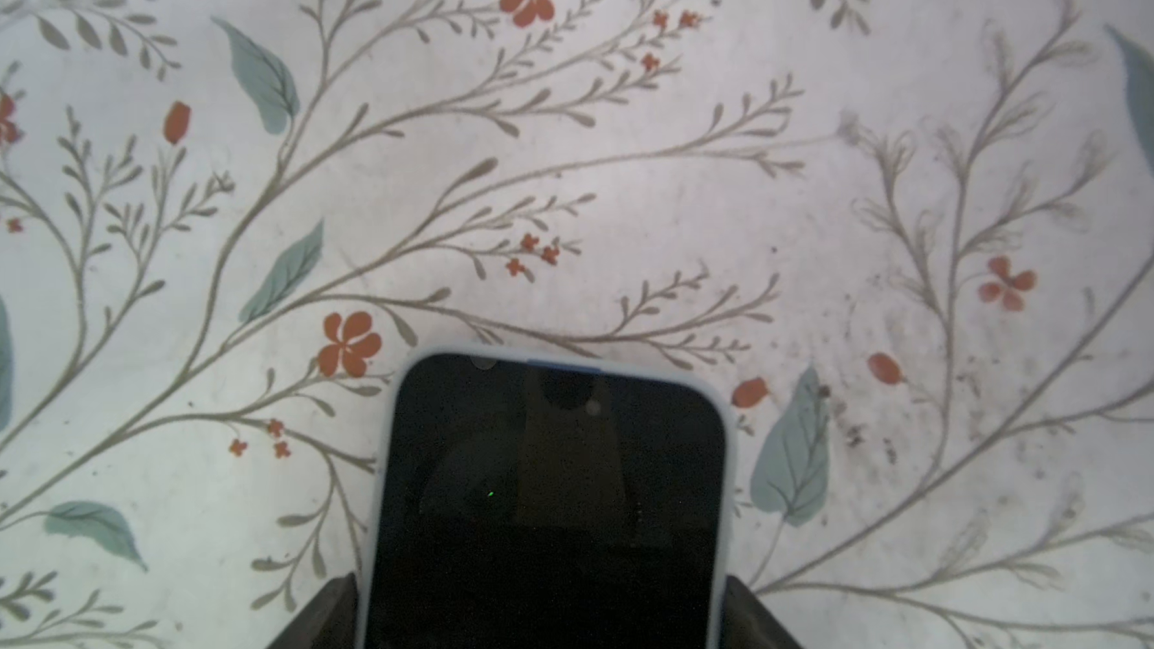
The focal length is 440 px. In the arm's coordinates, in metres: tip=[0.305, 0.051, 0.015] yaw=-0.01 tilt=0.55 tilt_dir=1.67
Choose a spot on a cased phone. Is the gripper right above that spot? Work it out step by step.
Cased phone: pixel (542, 481)
Where the gripper would land: (529, 600)
Error right in the picture: about 0.003 m
Error up in the picture: about 0.024 m
Picture right, in the arm's axes = (cos(yaw), sin(yaw)) = (cos(-0.01), sin(-0.01)) = (1.000, -0.010)
Picture up, in the arm's axes = (-sin(yaw), cos(yaw)) = (0.010, 1.000)
Move = error right * picture right + error up * picture up = 0.003 * (1.000, -0.010) + 0.024 * (0.010, 1.000) = (0.003, 0.024) m
New position = tip + move = (0.305, 0.051) + (0.003, 0.024) = (0.308, 0.075) m
Distance to move = sqrt(0.003^2 + 0.024^2) = 0.024 m
Lined up (within 0.02 m)? 0.024 >= 0.02, so no
